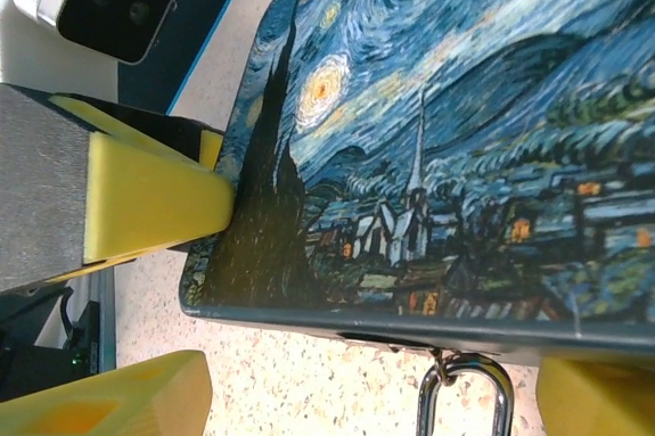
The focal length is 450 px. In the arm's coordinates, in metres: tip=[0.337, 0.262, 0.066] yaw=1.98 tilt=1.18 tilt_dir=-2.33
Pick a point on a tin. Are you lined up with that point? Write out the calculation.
Tin: at (480, 123)
Going straight down, the gripper lands at: (512, 402)
Error right in the image ≈ 0.043 m, after correcting for the viewing angle (in raw pixels, the point is left of the landing spot)
Error up in the image ≈ 0.031 m
Image right, in the arm's axes = (cos(yaw), sin(yaw)) = (cos(1.98), sin(1.98)) = (-0.398, 0.917)
Image up, in the arm's axes = (-sin(yaw), cos(yaw)) = (-0.917, -0.398)
Move = error right · image right + error up · image up = 0.043 · (-0.398, 0.917) + 0.031 · (-0.917, -0.398) = (-0.046, 0.027) m
Target = tip + move = (0.337, 0.262) + (-0.046, 0.027) = (0.291, 0.289) m
Distance to move = √((-0.046)² + 0.027²) = 0.053 m
Lined up (within 0.02 m)? 0.053 ≥ 0.02, so no
